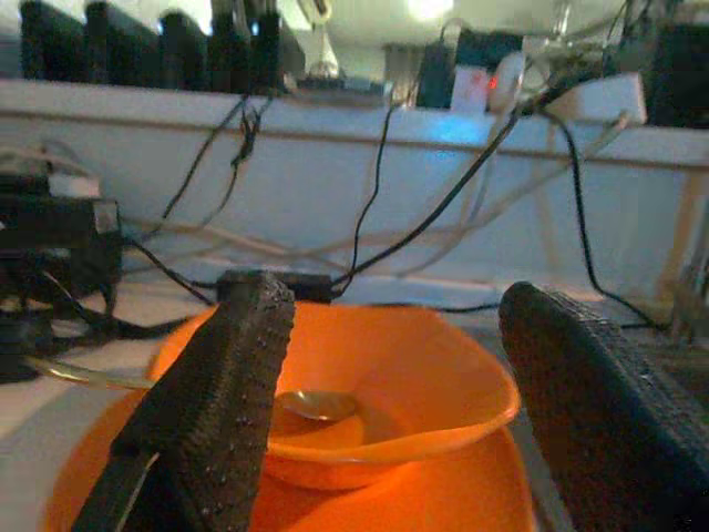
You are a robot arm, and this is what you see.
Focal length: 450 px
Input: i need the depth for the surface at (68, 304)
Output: The surface at (68, 304) has a depth from the camera of 438 millimeters.
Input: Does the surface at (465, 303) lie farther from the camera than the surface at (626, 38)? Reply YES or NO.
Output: NO
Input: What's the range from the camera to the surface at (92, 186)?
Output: Measured from the camera, the surface at (92, 186) is 523 millimeters away.
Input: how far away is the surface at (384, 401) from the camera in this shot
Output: In this image, the depth of the surface at (384, 401) is roughly 312 millimeters.
